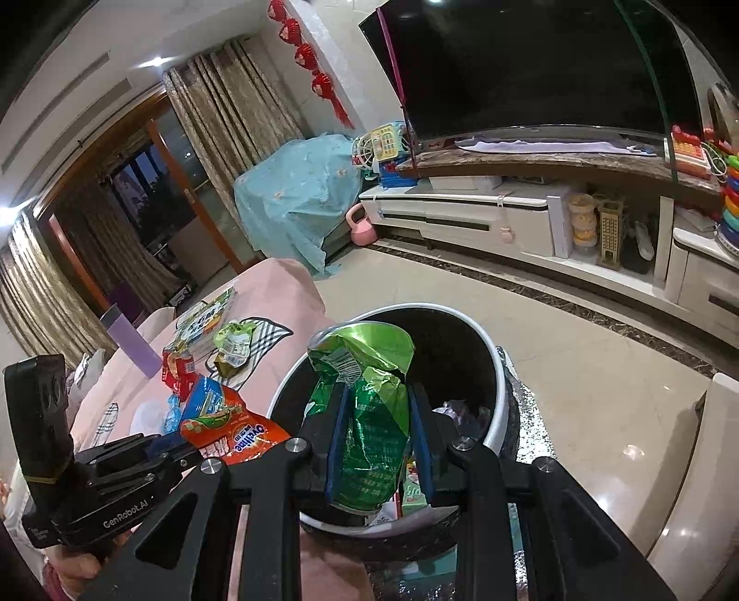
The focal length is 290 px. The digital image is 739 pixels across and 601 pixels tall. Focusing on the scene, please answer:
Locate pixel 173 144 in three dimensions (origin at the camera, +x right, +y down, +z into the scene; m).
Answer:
(-1.793, -1.545, 1.715)

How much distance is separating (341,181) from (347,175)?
49 mm

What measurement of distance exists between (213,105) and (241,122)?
32.0 centimetres

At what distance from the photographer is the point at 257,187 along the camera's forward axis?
1.726m

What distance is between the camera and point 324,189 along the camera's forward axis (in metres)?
1.520

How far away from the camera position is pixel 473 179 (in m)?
0.898

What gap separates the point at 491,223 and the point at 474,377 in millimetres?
841

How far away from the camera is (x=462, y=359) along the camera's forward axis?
0.793 ft

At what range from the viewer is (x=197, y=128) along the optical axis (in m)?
1.587

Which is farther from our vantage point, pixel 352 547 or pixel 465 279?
pixel 465 279

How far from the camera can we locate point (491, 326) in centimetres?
86.0

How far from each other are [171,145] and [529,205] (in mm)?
2756

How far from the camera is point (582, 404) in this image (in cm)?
53.7

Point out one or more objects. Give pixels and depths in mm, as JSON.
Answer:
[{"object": "bin", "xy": [497, 370], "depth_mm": 164}, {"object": "orange wrapper", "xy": [231, 430], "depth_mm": 165}, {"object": "crumpled green foil bag", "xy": [370, 393], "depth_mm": 100}]

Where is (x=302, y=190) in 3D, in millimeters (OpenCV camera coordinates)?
(-424, -757, 1538)

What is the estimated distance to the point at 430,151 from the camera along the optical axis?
1.126m

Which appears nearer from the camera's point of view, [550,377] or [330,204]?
[550,377]
